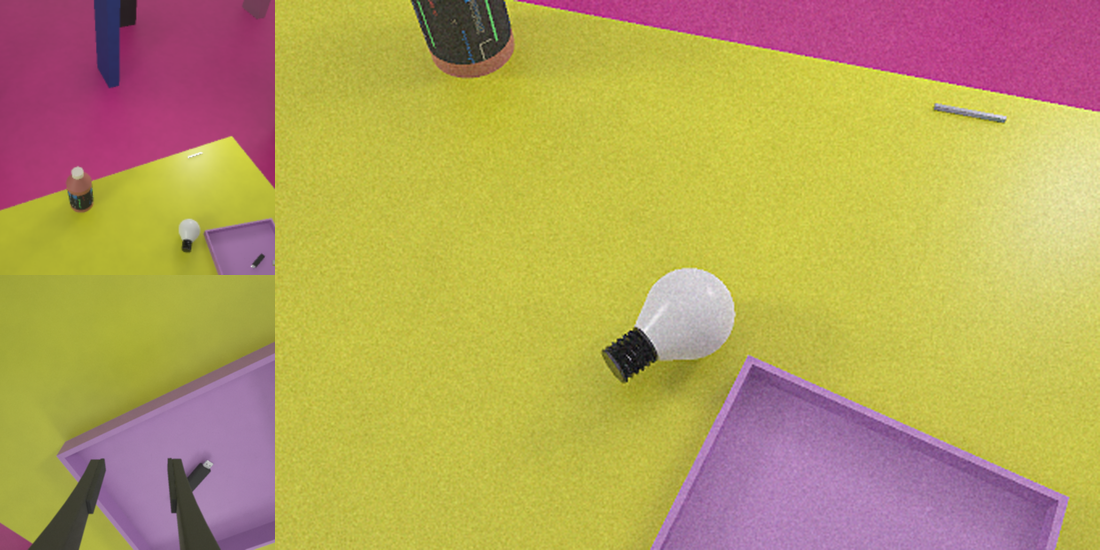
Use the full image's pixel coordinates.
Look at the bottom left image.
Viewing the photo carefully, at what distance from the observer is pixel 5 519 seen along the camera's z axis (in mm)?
242

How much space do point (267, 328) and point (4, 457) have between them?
24.5 cm

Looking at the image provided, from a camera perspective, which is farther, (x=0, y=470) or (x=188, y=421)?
(x=0, y=470)

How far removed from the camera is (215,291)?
14.9cm

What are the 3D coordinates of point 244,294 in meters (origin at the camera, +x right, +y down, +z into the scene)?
(0.075, -0.082, 0.149)

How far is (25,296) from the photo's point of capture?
15.6cm

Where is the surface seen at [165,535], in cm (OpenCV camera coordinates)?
(3.2, 13.7, 24.4)

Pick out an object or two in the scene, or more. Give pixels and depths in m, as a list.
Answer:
- tray (243, 444): 0.194 m
- plug (199, 474): 0.200 m

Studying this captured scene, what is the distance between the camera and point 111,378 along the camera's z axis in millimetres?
177

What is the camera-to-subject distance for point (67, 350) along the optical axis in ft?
0.556

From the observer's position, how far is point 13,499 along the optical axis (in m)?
0.231

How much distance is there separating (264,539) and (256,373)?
177mm

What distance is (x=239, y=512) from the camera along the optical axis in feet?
0.747

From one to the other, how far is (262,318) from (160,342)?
75mm

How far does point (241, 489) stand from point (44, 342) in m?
0.220

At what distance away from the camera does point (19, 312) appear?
0.527 feet
